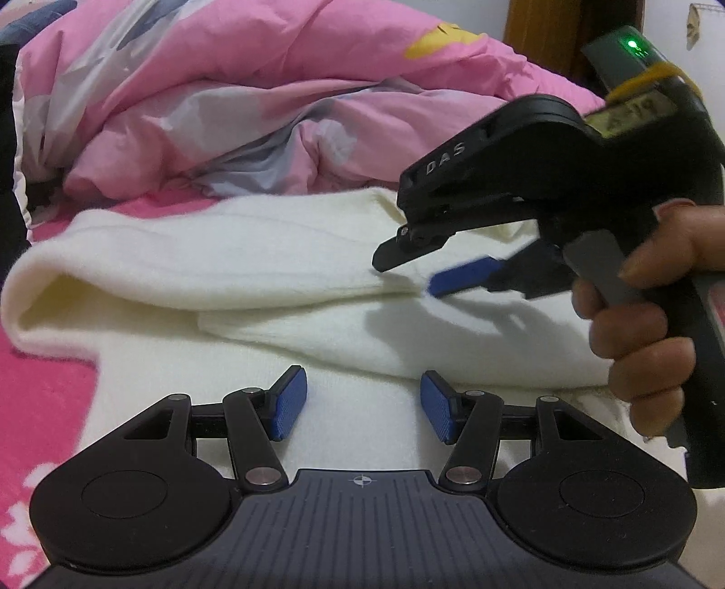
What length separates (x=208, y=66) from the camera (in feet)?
0.832

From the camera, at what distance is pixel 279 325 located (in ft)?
0.561

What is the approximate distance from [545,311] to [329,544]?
20.9 cm

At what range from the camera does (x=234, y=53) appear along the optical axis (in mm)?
253

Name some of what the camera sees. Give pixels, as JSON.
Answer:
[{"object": "bed", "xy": [41, 385]}]

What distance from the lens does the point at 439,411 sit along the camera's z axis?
115 mm

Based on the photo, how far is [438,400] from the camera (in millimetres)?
117

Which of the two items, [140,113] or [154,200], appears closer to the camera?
[140,113]

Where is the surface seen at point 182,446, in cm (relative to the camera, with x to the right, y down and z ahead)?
(-4.3, 3.5, 6.7)

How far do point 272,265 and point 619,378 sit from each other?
18.6 centimetres

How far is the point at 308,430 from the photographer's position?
0.131 metres

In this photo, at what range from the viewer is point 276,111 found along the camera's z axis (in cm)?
30.4

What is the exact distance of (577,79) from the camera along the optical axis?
174.0 centimetres

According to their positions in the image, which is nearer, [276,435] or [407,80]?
[276,435]

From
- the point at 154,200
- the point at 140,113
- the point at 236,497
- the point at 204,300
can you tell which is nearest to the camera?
the point at 236,497

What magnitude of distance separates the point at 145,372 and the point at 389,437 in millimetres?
117

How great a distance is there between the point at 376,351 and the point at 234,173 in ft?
0.864

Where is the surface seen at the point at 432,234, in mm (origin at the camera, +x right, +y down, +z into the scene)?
(32, -30, 154)
